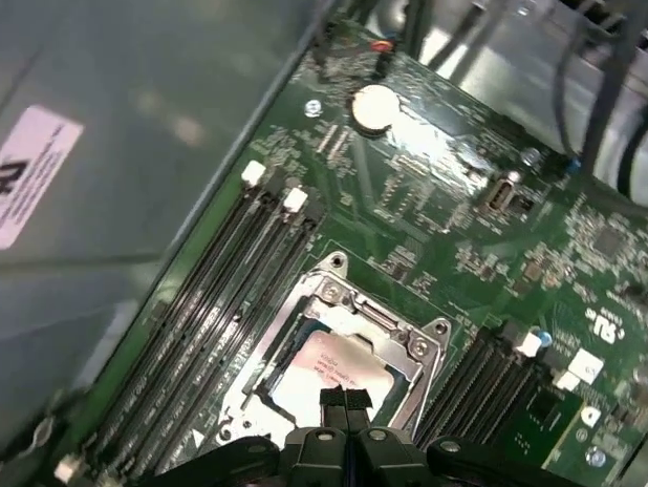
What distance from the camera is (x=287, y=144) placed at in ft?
0.62

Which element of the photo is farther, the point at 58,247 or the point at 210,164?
the point at 210,164

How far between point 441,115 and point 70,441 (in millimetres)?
227

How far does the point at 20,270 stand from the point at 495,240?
177 mm

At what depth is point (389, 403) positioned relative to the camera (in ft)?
0.61

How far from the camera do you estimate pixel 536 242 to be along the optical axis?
191mm

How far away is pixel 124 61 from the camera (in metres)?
0.09

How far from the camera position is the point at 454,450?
10.1cm

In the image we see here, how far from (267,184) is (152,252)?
54 mm

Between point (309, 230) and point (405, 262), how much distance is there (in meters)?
0.05

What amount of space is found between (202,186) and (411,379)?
0.12 meters

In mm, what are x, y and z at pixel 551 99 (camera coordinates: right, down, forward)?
(112, -71, 204)

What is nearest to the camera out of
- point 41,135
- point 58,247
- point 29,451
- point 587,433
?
point 41,135

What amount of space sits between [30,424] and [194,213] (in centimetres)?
10.7

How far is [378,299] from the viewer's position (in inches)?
7.49

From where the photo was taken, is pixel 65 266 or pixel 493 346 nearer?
pixel 65 266

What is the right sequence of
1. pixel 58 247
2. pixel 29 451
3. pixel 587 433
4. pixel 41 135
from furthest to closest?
1. pixel 587 433
2. pixel 29 451
3. pixel 58 247
4. pixel 41 135

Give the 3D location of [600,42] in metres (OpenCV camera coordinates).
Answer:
(0.134, -0.098, 0.201)

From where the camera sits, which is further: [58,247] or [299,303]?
[299,303]

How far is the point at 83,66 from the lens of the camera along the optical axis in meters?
0.08

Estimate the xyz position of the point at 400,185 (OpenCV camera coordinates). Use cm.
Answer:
(3.5, -2.7, 19.0)

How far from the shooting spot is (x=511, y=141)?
18.9 centimetres

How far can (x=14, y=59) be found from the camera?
0.06m
